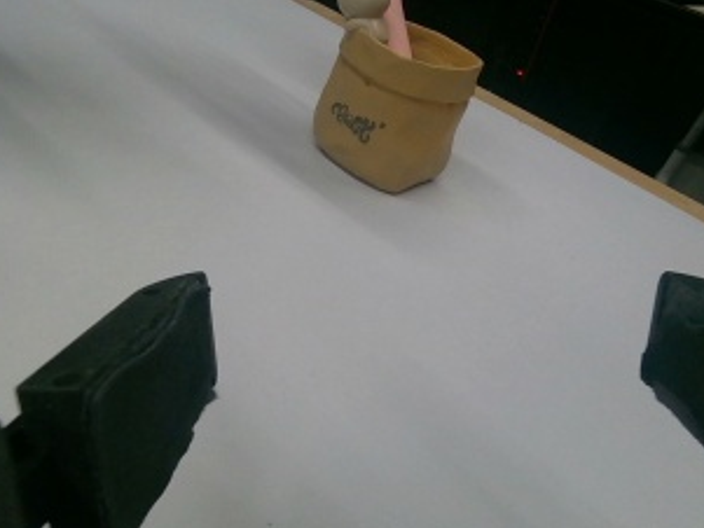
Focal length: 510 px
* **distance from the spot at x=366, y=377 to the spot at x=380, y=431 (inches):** 0.9
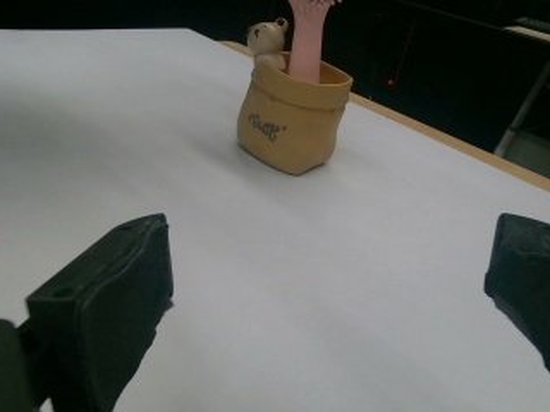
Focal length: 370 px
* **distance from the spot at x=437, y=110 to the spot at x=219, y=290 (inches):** 69.9
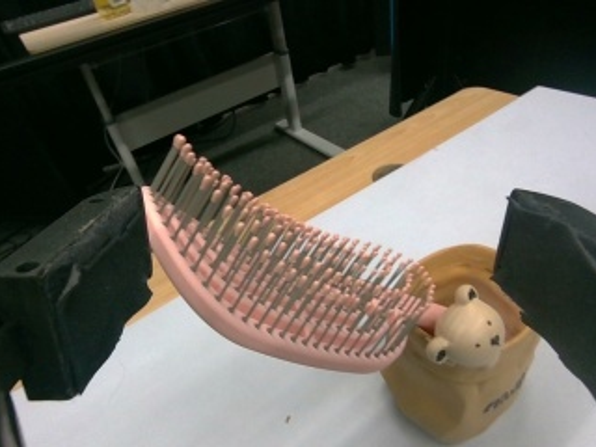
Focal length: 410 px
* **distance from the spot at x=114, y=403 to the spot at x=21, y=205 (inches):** 60.2
